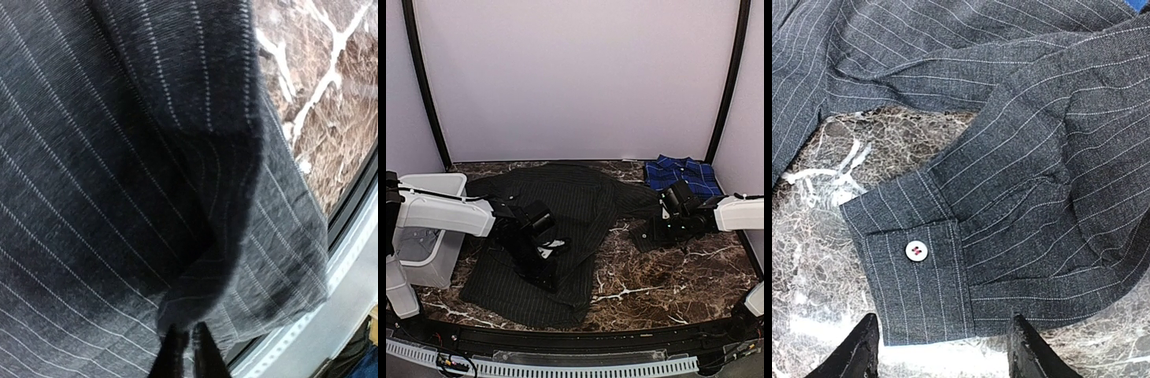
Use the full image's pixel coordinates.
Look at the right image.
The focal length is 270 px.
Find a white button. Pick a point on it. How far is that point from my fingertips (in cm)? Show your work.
Where the fingertips would meet: at (943, 326), depth ≈ 9.4 cm
White button: at (916, 250), depth ≈ 13.7 cm
Ahead = object depth − fingertip depth = 13.7 − 9.4 = 4.3 cm
Right of the fingertips ≈ -1.4 cm
Down from the fingertips ≈ -2.0 cm
Total distance = √(ahead² + right² + down²) = √(4.3² + (-1.4)² + (-2.0)²) = 4.9 cm
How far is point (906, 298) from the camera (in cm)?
14.0
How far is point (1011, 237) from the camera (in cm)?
13.2
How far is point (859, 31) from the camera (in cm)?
16.8
